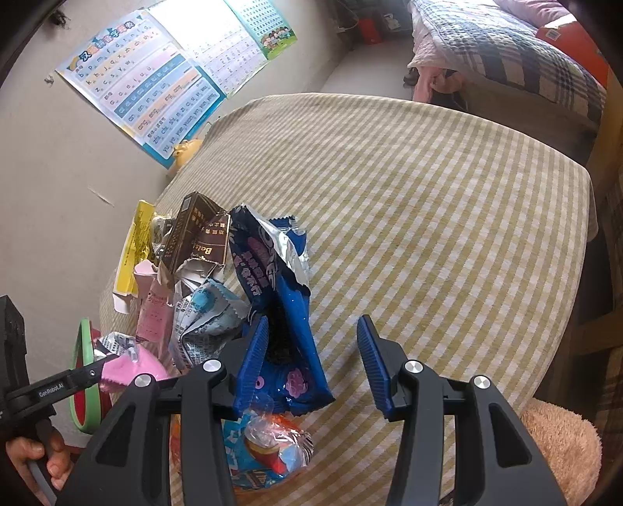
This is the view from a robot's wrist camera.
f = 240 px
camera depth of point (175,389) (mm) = 65
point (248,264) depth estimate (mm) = 124
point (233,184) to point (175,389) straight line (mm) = 227
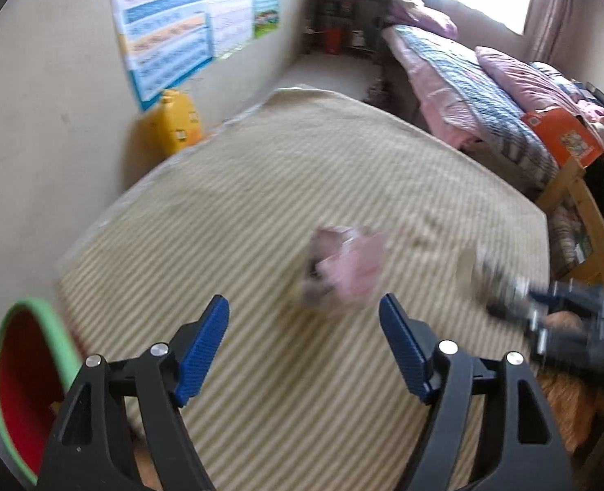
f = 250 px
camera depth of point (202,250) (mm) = 225
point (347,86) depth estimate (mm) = 1394
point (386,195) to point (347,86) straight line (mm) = 1502
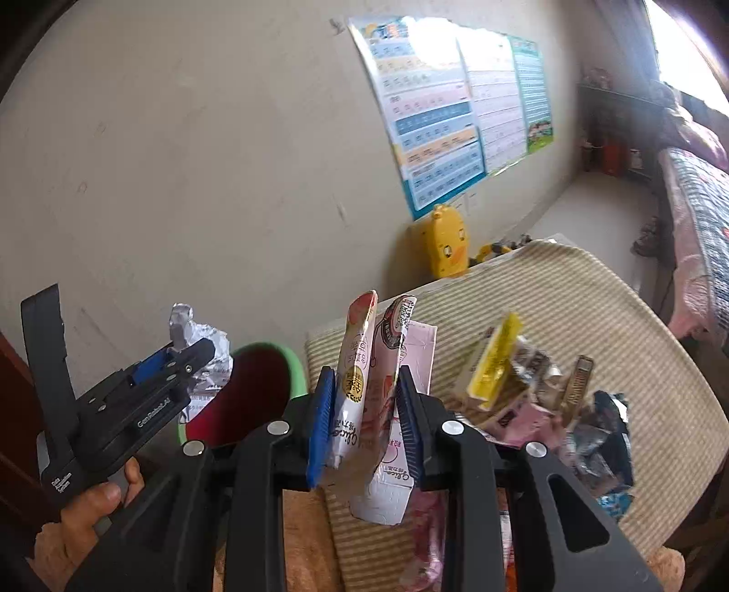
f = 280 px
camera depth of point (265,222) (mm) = 516
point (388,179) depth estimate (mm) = 638
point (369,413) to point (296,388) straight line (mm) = 264
